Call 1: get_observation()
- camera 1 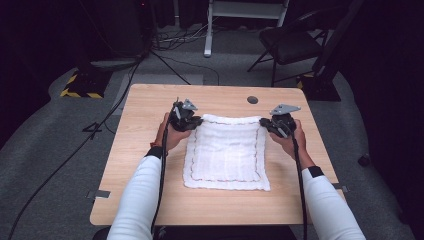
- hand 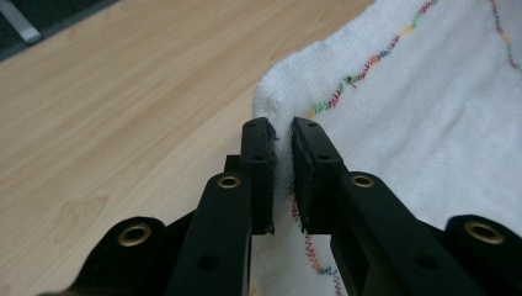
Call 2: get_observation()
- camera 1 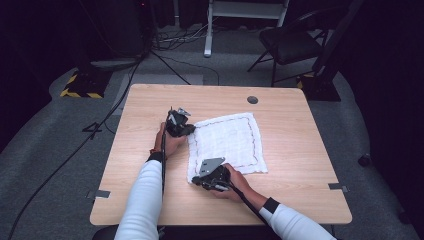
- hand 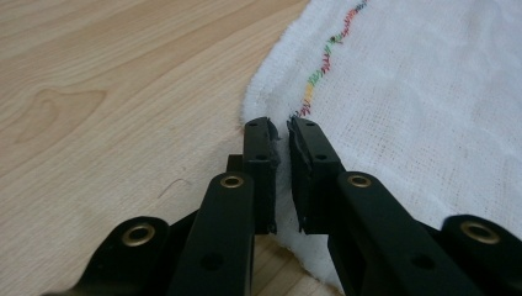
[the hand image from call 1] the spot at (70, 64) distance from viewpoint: 24.0cm
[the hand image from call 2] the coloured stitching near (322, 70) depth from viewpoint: 13.7cm
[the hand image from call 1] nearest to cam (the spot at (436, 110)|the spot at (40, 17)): the spot at (436, 110)
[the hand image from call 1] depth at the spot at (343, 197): 7.2cm
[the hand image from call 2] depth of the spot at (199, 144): 11.3cm
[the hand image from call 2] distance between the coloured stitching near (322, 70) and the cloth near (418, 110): 5.2cm
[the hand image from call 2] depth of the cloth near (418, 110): 13.4cm
